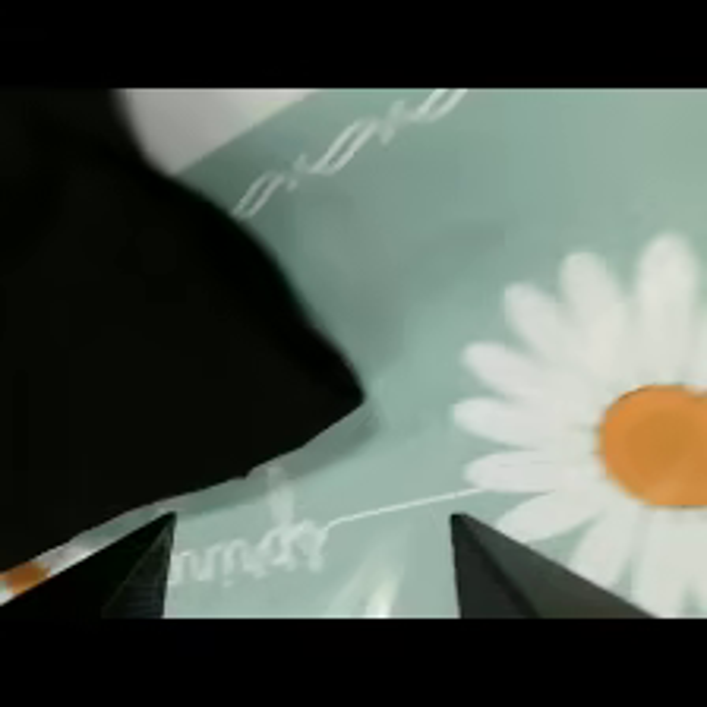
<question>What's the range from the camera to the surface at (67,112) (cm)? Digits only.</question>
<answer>26</answer>
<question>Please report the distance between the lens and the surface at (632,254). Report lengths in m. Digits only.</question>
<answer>0.20</answer>
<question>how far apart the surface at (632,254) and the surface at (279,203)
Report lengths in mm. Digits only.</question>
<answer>111</answer>
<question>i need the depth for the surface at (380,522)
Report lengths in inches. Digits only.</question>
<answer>11</answer>
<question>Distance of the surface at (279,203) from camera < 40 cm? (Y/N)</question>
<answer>Y</answer>
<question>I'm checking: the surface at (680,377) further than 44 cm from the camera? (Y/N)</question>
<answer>N</answer>
